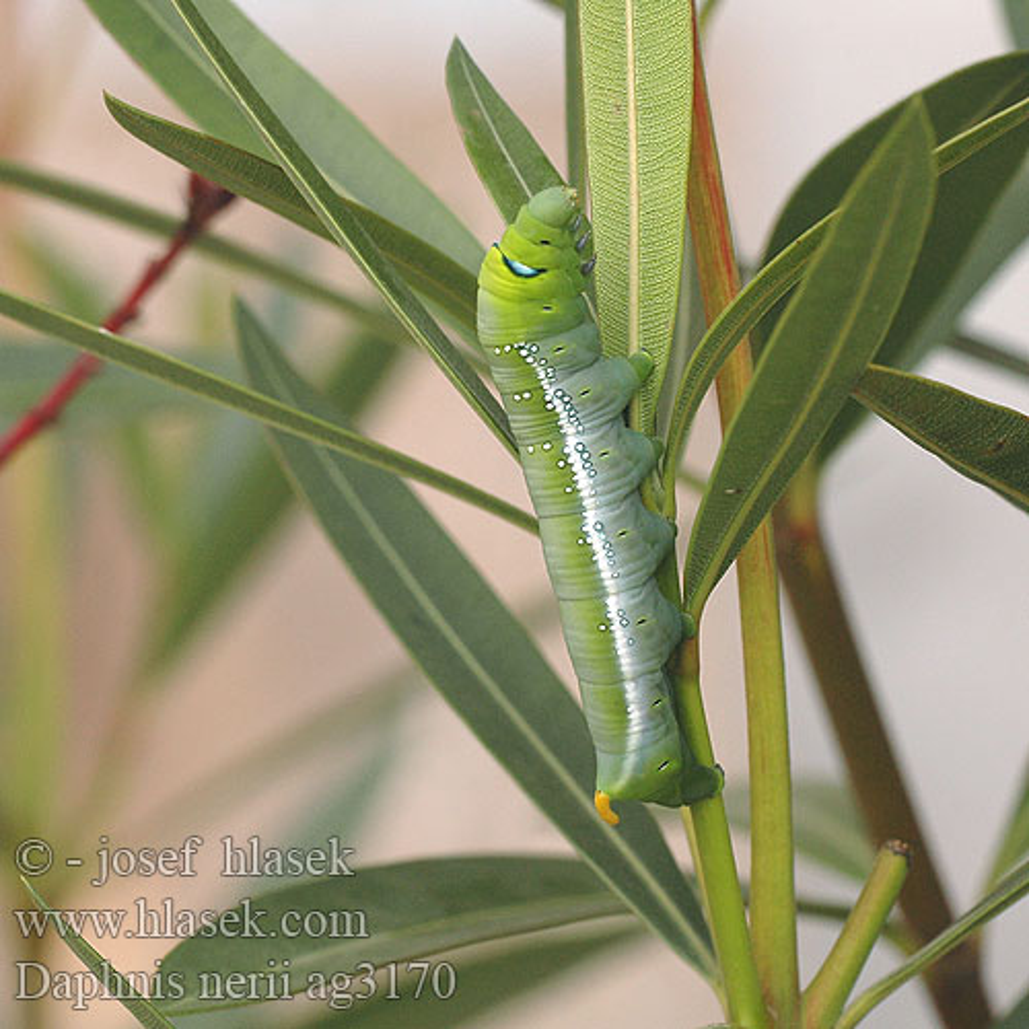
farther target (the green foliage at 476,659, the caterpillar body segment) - the green foliage
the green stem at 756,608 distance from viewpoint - 20.5 cm
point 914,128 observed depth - 16.1 cm
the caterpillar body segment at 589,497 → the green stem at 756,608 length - 2.2 cm
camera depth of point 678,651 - 20.3 cm
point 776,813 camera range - 20.7 cm
